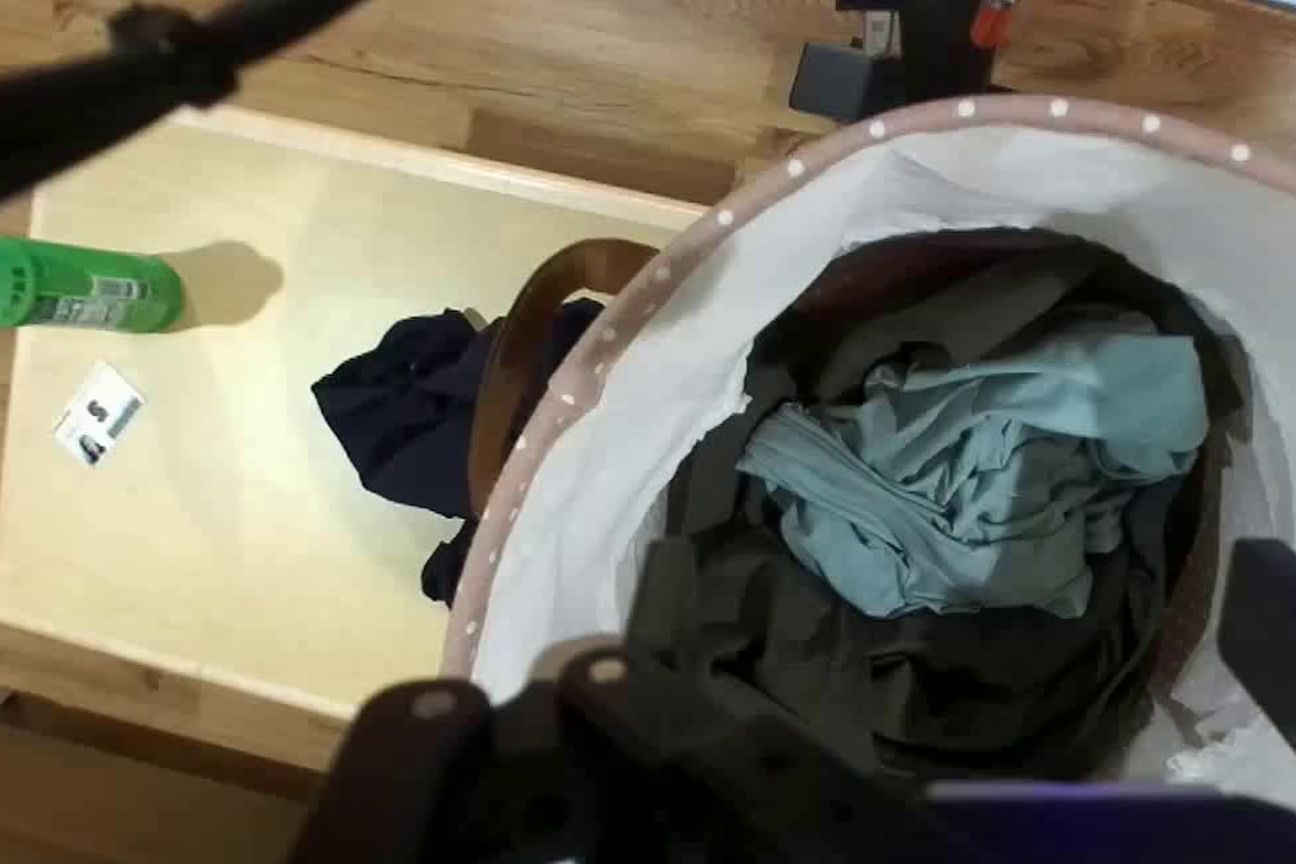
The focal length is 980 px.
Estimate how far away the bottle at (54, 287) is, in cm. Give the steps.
Actual size ≈ 6.0 cm
Edges: (53, 326), (56, 243)
Size in the image = √((56 − 53)² + (326 − 243)²) = 83 px
Depth = focal length × actual size / size in the image = 980 × 6.0 / 83 = 70.8 cm
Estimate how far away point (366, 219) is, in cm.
79.8
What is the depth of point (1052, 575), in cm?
56.8
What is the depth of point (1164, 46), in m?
1.143
